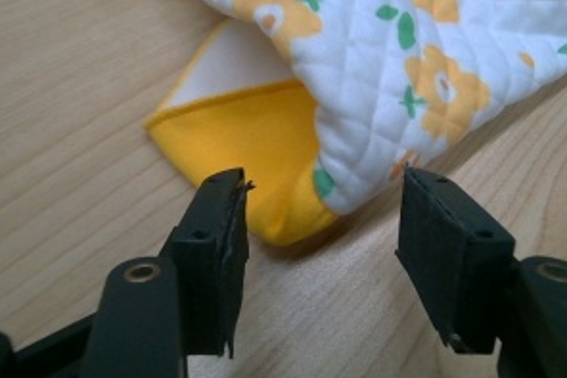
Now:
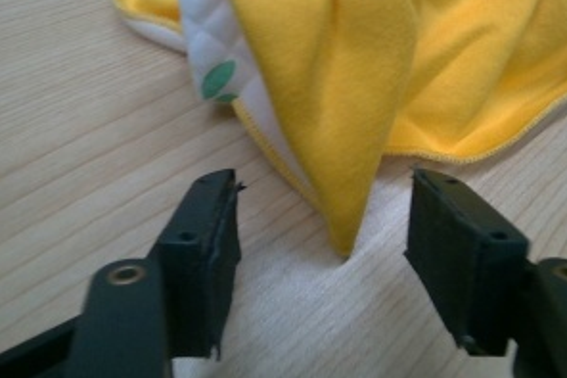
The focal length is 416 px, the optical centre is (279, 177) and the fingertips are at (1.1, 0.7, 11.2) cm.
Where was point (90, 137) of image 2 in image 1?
[104, 117]
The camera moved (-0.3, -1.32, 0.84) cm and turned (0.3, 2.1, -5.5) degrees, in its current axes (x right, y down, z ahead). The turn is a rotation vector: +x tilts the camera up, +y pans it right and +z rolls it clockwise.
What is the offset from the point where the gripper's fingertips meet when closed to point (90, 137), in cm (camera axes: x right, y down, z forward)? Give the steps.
Match in image 1: (104, 117)
Lens distortion: small
Without the rotation = (104, 117) rotated by (-0.3, -2.1, 5.5) degrees = (93, 101)
Shift in y = 101 - 137 = -36 px
Pixels from centre = 101 - 177 = -76 px
Depth = (focal length * move down - pixels from centre * move ahead) / shift = (416 * (-1.32) - (-76) * 0.84) / (-36) = (-549.12 - (-63.84)) / (-36) = -485.28 / (-36) = 13.5 cm
Right of the camera = (x - centre x) * depth / focal length = (90 - 279) * 13.5 / 416 = -6.1 cm
Down from the camera = (y - centre y) * depth / focal length = (137 - 177) * 13.5 / 416 = -1.3 cm
From the fingertips = (right, down, depth) - fingertips = (-6.1, -1.3, 13.5) - (1.1, 0.7, 11.2) = (-7.2, -2.0, 2.3) cm
Would the fingertips close on that exact spot? no
